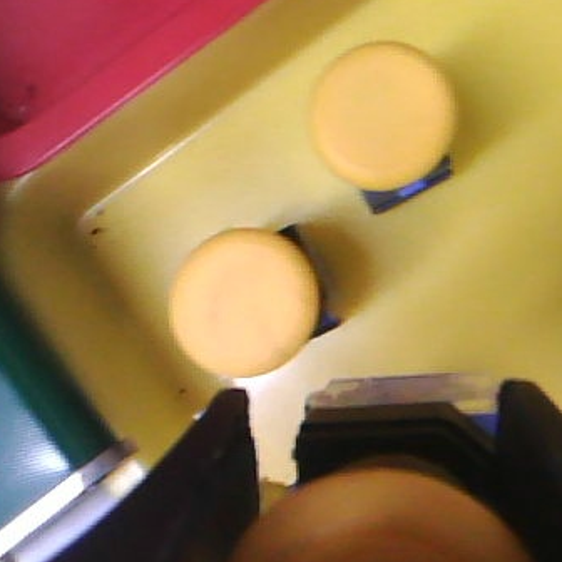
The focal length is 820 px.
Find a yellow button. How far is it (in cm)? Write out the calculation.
Pixel: (383, 102)
Edges: (331, 167), (434, 64)
Size in the image = √((434 - 331)² + (167 - 64)²) = 146 px
Actual size ≈ 3.7 cm
Depth = focal length × actual size / size in the image = 820 × 3.7 / 146 = 20.8 cm
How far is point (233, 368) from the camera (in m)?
0.209
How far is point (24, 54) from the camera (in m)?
0.291
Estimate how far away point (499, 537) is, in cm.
8.9
